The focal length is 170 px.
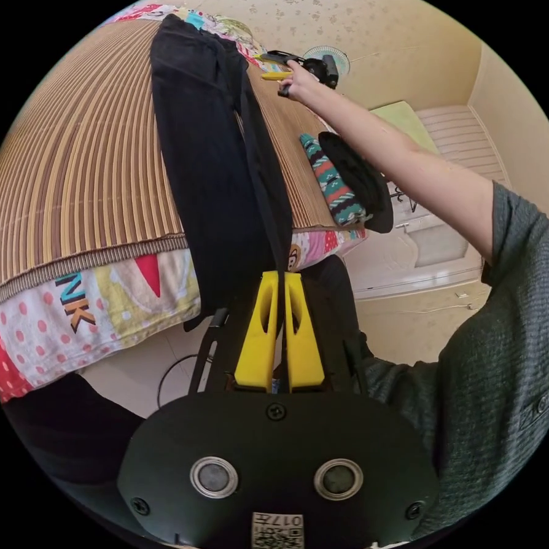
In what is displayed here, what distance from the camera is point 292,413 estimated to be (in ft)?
0.147

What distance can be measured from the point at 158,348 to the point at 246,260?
72.6 centimetres

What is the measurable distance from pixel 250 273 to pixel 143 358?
2.407 feet

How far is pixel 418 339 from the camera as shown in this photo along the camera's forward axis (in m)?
0.869

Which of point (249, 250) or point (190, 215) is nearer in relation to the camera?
point (190, 215)

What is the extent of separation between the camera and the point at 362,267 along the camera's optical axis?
8.778ft

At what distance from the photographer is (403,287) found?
7.406ft

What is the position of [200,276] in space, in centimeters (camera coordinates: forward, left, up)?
(17.7, 7.9, -0.1)

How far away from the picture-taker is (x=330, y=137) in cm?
49.0

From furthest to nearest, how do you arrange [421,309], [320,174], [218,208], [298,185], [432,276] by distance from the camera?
[432,276]
[421,309]
[320,174]
[298,185]
[218,208]

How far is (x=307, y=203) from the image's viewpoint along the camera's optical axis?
41.1 centimetres

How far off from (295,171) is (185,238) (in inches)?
14.61

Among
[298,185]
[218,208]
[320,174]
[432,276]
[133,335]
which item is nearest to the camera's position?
[133,335]

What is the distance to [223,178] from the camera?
0.198m

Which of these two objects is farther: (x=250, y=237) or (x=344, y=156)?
(x=344, y=156)

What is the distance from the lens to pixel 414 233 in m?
2.036

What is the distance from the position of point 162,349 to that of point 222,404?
827 millimetres

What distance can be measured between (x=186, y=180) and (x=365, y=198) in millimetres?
554

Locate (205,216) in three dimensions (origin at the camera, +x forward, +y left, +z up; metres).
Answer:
(0.175, 0.075, 0.063)

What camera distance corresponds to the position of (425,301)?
4.123 feet

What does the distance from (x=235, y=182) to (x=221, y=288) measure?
0.457ft

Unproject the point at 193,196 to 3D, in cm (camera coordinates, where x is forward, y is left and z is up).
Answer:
(16.7, 8.9, 8.4)

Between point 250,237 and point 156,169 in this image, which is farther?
point 250,237
